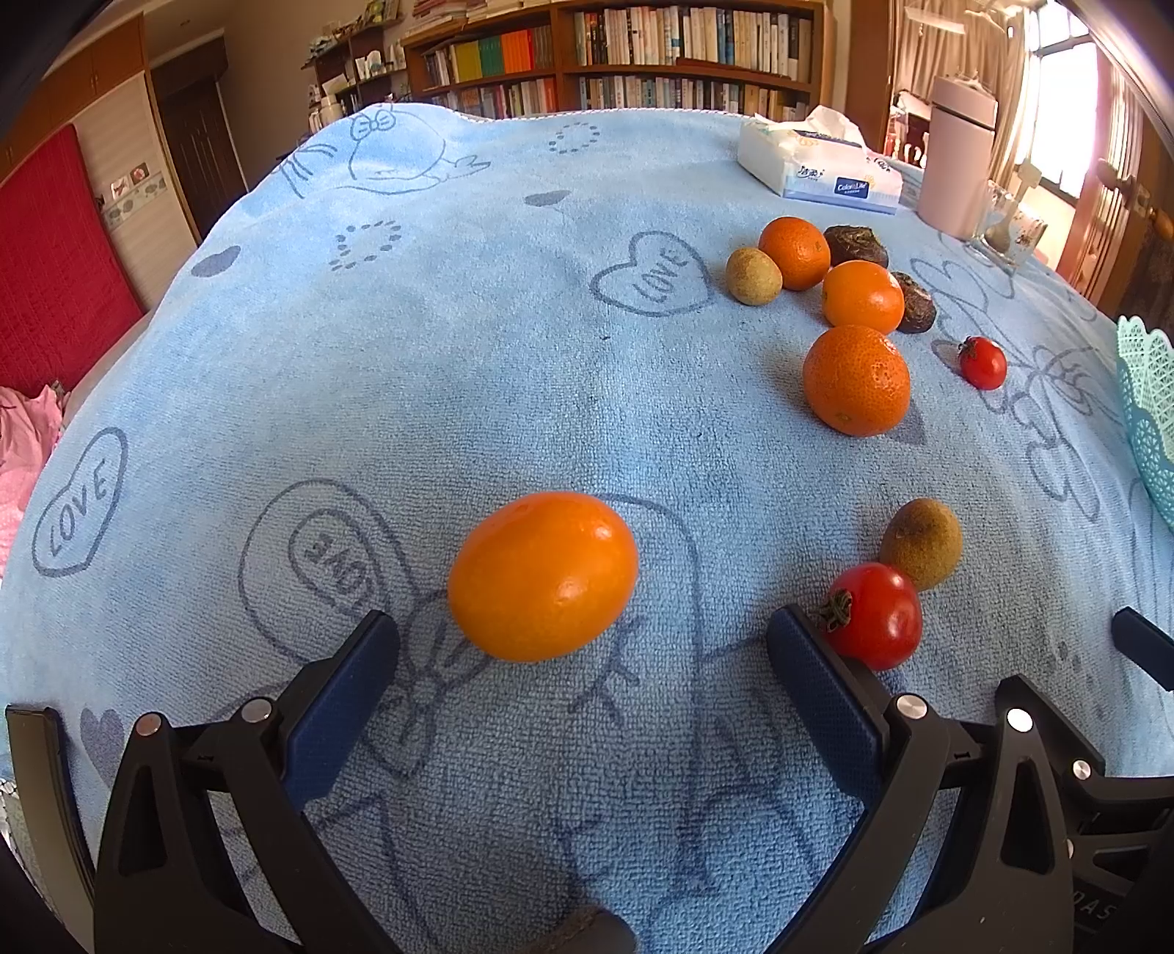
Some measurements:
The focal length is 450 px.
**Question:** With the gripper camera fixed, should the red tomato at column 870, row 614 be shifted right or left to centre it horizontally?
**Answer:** Left

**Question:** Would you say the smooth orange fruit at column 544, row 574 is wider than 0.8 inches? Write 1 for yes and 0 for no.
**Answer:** 1

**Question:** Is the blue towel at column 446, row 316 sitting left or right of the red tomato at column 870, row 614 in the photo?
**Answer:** Left

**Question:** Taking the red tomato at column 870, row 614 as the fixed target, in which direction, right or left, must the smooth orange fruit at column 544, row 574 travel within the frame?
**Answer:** Right

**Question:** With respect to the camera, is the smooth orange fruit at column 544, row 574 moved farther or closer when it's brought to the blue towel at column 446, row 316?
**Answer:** Farther

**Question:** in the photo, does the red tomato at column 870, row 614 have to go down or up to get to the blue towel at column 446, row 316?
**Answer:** Up

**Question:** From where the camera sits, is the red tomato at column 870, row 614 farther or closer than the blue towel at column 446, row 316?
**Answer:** Closer

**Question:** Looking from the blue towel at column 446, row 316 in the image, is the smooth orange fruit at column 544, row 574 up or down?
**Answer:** Down

